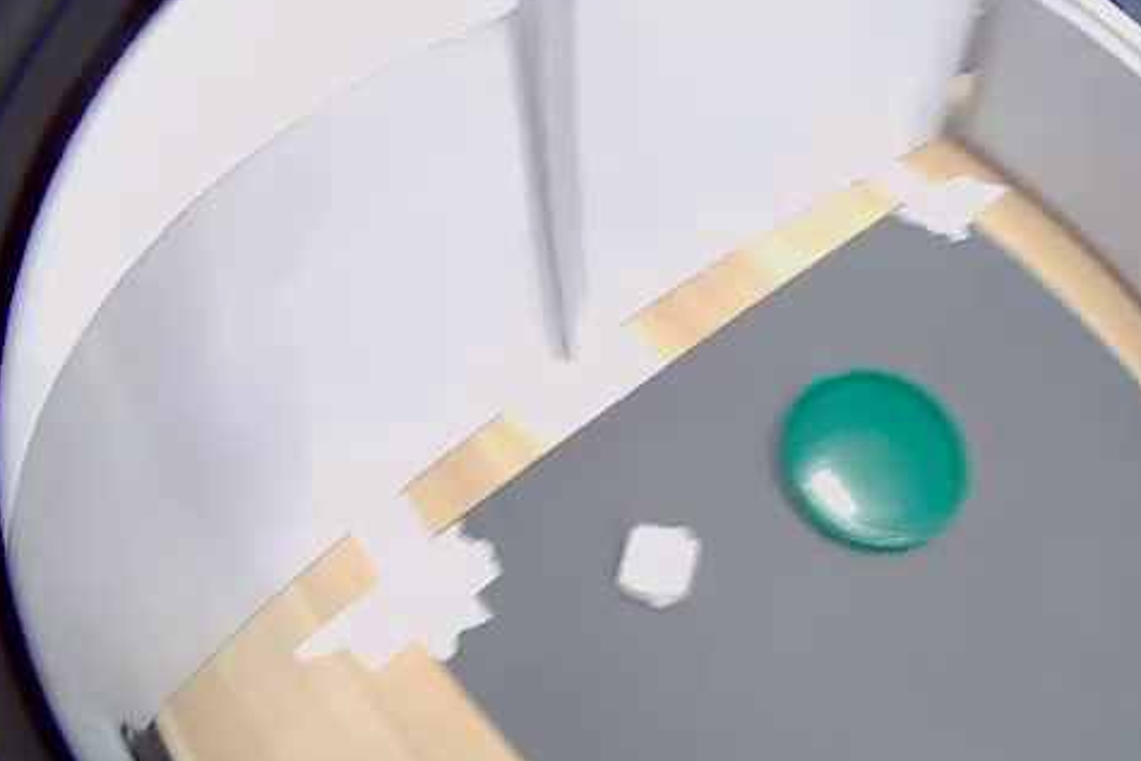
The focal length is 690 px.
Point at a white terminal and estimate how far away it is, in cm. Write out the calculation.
Position in the image: (659, 562)
Edges: (620, 555), (695, 573)
Apparent size = sqrt((695 - 620)^2 + (573 - 555)^2) = 77 px
Actual size: about 2.8 cm
Distance = focal length * actual size / apparent size = 690 * 2.8 / 77 = 25.1 cm
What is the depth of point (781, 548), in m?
0.265
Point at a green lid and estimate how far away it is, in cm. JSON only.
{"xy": [875, 462], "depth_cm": 28.1}
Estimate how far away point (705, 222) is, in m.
0.304
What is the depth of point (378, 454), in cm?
24.4
